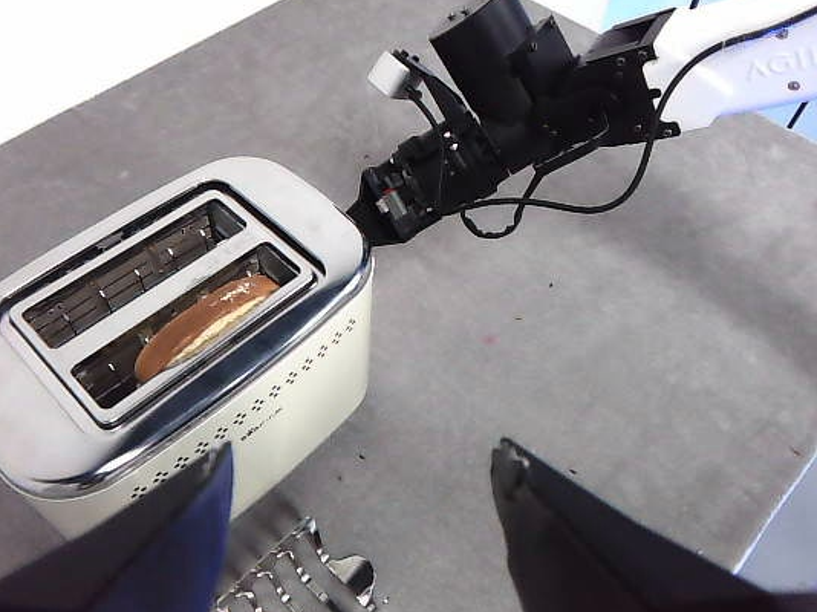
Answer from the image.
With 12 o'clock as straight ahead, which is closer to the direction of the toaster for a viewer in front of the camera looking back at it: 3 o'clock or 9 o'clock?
3 o'clock.
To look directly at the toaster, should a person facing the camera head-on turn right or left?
Right.
